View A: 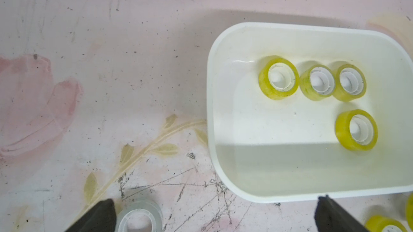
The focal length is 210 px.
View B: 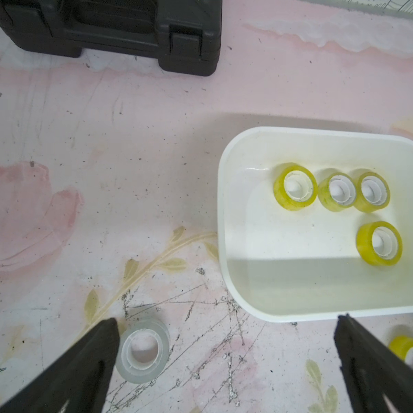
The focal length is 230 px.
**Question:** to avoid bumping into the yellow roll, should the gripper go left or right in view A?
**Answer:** left

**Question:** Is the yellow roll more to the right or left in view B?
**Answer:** right

